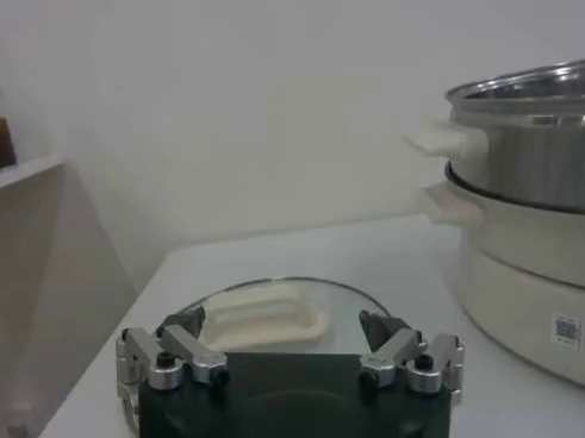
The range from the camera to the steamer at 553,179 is 0.264 metres.
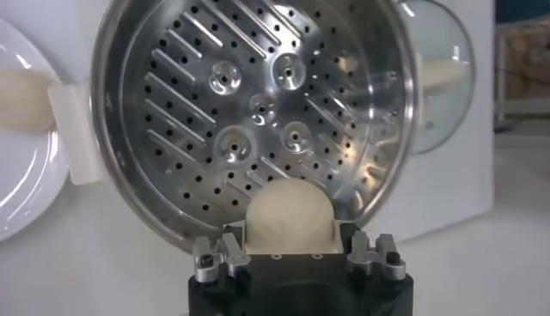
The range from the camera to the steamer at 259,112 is 0.320 metres.
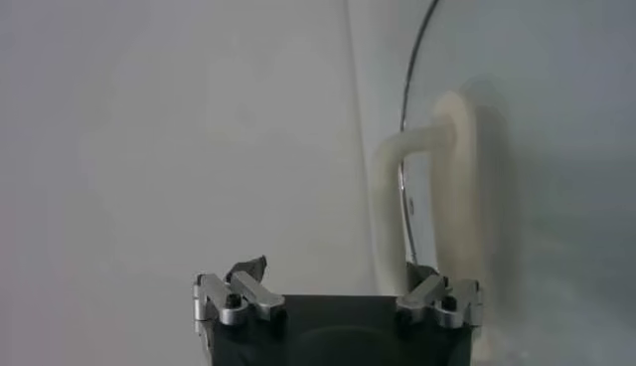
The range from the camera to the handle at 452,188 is 0.172 metres.
